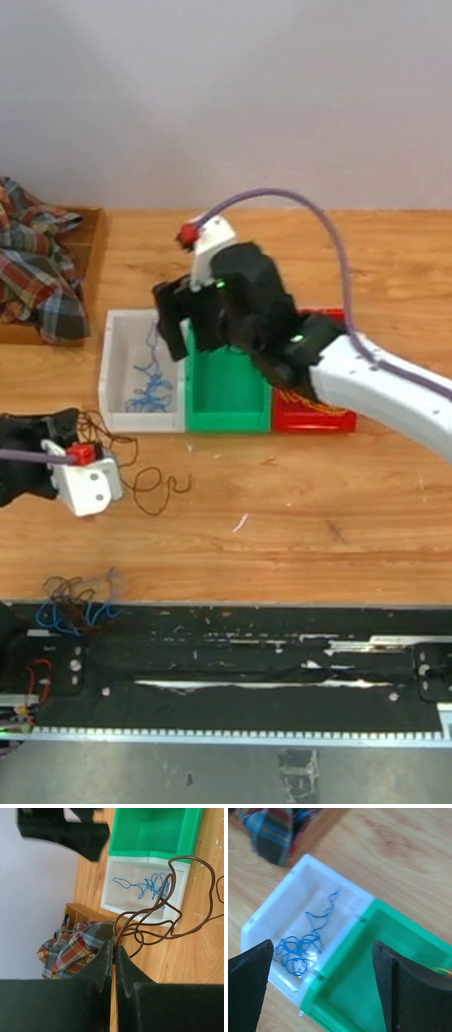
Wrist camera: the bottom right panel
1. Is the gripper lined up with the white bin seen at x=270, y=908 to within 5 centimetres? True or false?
False.
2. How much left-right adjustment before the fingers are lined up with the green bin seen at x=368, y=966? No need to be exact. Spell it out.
Right by six centimetres.
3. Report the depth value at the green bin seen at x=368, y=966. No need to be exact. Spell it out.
Thirty-two centimetres.
